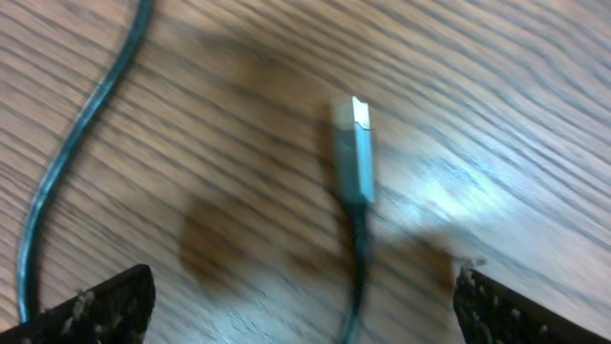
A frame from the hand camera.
**Question:** by how far is the small connector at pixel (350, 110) above or below the gripper axis in the wrist cam image
I need it in metres. Round it.
**Answer:** Up by 0.05 meters.

**Question:** Find the distance between the small connector and the camera. I need it in metres. Round it.
**Answer:** 0.10 meters.

**Question:** Please say if the small connector is on the left or right of the tool.
**Answer:** Right.

